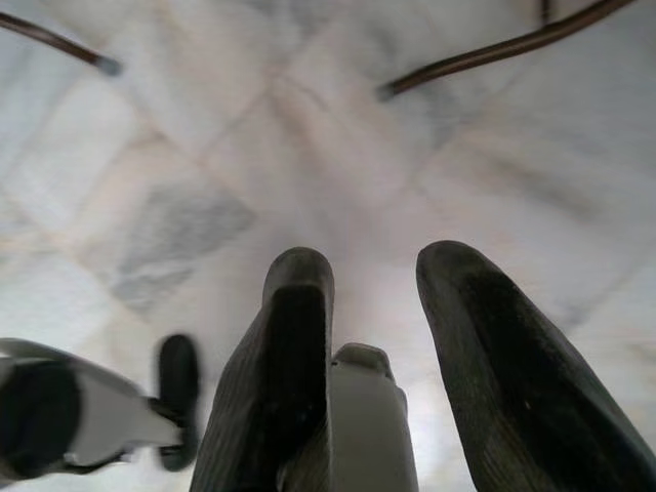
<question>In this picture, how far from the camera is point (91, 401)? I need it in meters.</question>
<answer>~0.355 m</answer>
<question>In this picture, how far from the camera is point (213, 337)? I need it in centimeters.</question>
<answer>~63.4 cm</answer>
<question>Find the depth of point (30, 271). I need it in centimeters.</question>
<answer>~67.6 cm</answer>
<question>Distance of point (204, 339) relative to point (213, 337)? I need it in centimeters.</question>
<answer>~1.5 cm</answer>
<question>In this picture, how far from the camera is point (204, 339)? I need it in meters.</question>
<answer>~0.636 m</answer>
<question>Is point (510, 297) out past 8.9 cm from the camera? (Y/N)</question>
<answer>N</answer>
